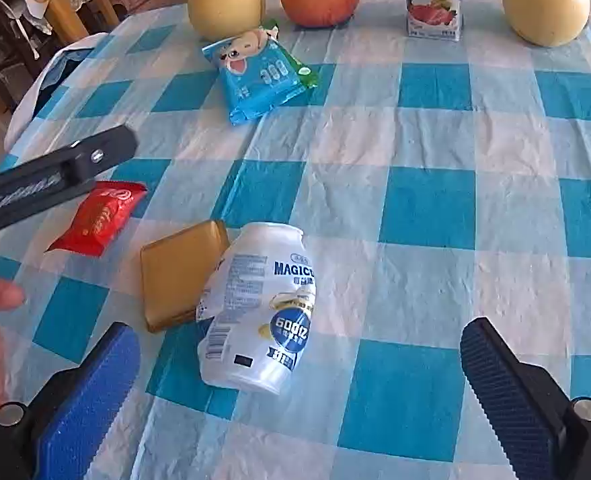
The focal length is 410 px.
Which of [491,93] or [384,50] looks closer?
[491,93]

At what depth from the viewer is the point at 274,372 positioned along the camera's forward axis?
0.189 meters

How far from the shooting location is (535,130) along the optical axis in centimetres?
25.3

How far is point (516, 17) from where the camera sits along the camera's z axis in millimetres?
288

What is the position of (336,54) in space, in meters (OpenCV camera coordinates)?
(0.037, -0.169, 0.349)

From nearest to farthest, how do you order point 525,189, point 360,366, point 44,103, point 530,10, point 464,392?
point 464,392, point 360,366, point 525,189, point 530,10, point 44,103

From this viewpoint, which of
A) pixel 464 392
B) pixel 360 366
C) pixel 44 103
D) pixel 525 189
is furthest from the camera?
pixel 44 103

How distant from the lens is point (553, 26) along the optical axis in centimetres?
26.4

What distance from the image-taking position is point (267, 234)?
23.1cm

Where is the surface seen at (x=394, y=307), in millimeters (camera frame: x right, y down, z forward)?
(53, 37, 218)

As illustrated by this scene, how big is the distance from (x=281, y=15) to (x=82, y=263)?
1.085 feet

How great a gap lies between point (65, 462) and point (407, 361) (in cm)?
16.9

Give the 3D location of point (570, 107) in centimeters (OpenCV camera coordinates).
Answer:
(21.2, -9.8, 25.5)

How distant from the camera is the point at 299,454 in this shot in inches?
7.41

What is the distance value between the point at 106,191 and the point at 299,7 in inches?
9.70

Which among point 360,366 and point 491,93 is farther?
point 491,93

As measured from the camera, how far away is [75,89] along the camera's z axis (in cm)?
44.6

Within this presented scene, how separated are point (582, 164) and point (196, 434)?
29.5cm

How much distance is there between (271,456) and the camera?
19.0 centimetres

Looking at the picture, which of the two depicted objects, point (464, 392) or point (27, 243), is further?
point (27, 243)

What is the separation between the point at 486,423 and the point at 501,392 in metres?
0.111

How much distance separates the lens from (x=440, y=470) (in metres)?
0.167

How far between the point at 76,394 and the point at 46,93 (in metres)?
0.543
